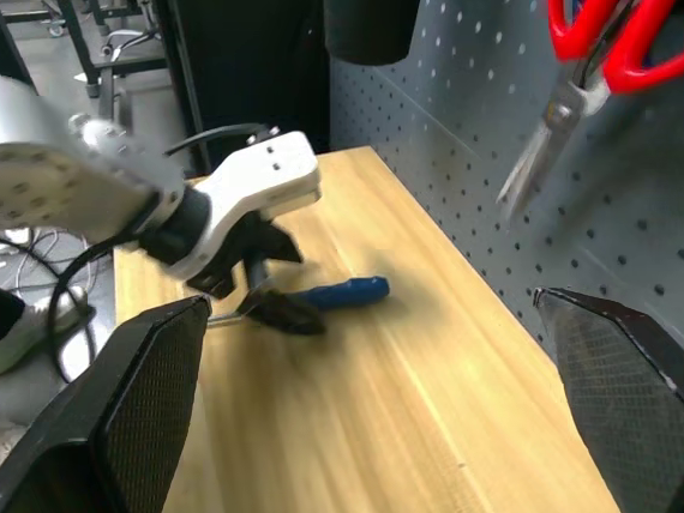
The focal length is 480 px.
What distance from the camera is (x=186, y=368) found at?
8.8 centimetres

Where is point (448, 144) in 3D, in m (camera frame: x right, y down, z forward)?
(0.088, -0.093, 0.397)

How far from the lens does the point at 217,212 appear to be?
0.296m

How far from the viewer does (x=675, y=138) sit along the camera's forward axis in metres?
0.212

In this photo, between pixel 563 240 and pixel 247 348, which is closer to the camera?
pixel 563 240

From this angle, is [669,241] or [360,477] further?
[360,477]

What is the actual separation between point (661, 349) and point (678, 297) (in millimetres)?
195

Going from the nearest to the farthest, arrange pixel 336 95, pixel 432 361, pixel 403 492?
pixel 403 492
pixel 432 361
pixel 336 95

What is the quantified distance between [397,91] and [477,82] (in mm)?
138

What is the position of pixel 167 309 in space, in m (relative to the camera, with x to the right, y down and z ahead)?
(-0.033, 0.010, 0.089)

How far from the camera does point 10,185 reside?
0.210 metres

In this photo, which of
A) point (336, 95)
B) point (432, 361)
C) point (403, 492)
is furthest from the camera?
point (336, 95)

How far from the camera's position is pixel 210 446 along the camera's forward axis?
0.300 m

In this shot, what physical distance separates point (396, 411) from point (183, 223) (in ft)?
0.613

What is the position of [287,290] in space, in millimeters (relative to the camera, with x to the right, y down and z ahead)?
(-46, 29, 403)

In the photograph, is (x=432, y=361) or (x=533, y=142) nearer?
(x=533, y=142)

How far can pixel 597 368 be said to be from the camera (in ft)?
0.270

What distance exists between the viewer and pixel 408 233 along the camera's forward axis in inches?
18.01

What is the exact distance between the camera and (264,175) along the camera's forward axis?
0.986 ft

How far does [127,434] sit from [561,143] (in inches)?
10.20

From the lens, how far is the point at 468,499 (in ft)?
0.909

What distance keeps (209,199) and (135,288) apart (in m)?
0.149

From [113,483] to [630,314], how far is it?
84mm
